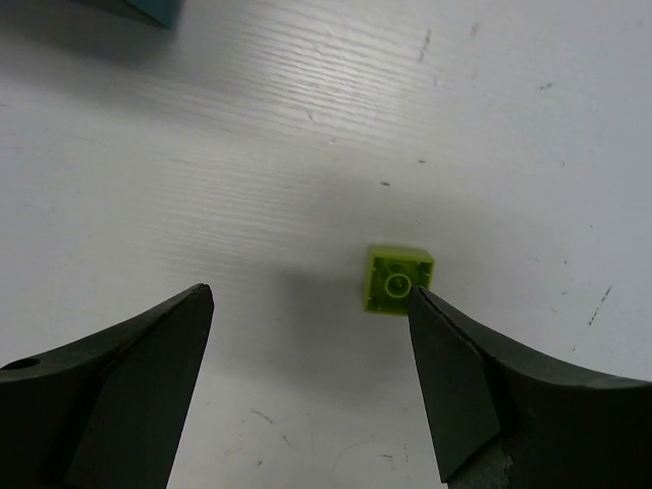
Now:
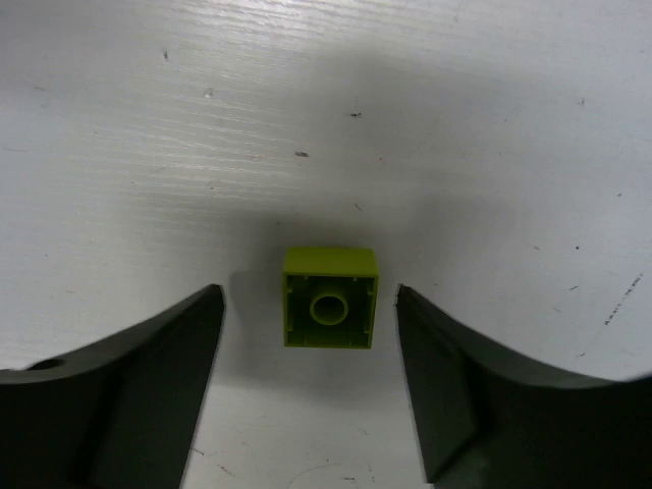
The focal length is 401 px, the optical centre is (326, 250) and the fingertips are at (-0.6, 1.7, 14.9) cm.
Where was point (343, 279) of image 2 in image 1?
[410, 264]
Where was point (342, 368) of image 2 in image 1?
[385, 357]
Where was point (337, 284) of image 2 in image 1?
[405, 268]
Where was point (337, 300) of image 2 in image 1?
[405, 278]
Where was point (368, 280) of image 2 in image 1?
[427, 265]
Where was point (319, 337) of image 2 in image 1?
[388, 306]
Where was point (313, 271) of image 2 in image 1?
[392, 255]
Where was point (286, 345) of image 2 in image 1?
[366, 310]
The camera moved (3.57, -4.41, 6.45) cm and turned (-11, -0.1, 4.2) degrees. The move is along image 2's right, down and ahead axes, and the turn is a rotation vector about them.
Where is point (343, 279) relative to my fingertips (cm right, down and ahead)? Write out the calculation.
Match in image 1: (410, 264)
Lens distortion: small
Corrected for the turn = (410, 264) rotated by (11, 0.1, -4.2) degrees = (410, 180)
Shift in y = 180 - 279 = -99 px
Pixels from centre = 180 - 250 = -70 px
Depth = (focal length · move down - pixels from centre · move ahead) / shift = (401 · (-4.41) - (-70) · 6.45) / (-99) = (-1768.41 - (-451.5)) / (-99) = -1316.91 / (-99) = 13.3 cm
Right of the camera = (x - centre x) · depth / focal length = (343 - 326) · 13.3 / 401 = 0.6 cm
Down from the camera = (y - centre y) · depth / focal length = (279 - 250) · 13.3 / 401 = 1.0 cm
Offset = (right, down, depth) - fingertips = (0.6, 1.0, 13.3) - (-0.6, 1.7, 14.9) = (1.2, -0.7, -1.6) cm
Would the fingertips close on that exact spot? maybe
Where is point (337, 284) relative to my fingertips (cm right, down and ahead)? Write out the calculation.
Match in image 1: (405, 268)
Lens distortion: small
Corrected for the turn = (405, 268) rotated by (11, 0.1, -4.2) degrees = (405, 185)
Shift in y = 185 - 284 = -99 px
Pixels from centre = 185 - 250 = -65 px
Depth = (focal length · move down - pixels from centre · move ahead) / shift = (401 · (-4.41) - (-65) · 6.45) / (-99) = (-1768.41 - (-419.25)) / (-99) = -1349.16 / (-99) = 13.6 cm
Right of the camera = (x - centre x) · depth / focal length = (337 - 326) · 13.6 / 401 = 0.4 cm
Down from the camera = (y - centre y) · depth / focal length = (284 - 250) · 13.6 / 401 = 1.2 cm
Offset = (right, down, depth) - fingertips = (0.4, 1.2, 13.6) - (-0.6, 1.7, 14.9) = (1.0, -0.5, -1.3) cm
Would the fingertips close on that exact spot? maybe
